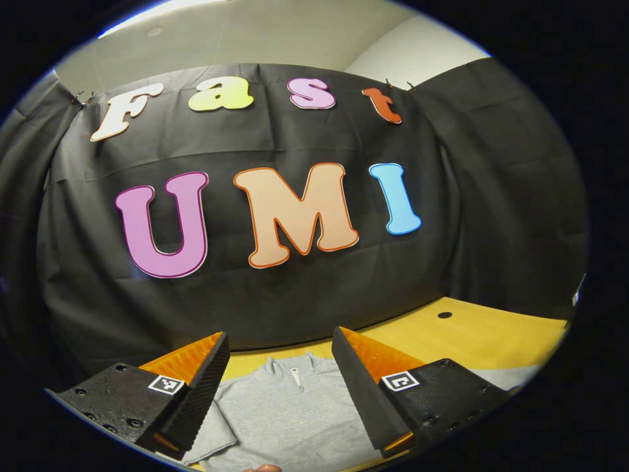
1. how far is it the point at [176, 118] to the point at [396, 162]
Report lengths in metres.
0.79m
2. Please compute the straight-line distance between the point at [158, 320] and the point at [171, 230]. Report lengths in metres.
0.32m
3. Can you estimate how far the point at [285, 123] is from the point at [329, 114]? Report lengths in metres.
0.19m
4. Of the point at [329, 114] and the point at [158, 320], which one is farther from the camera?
The point at [329, 114]
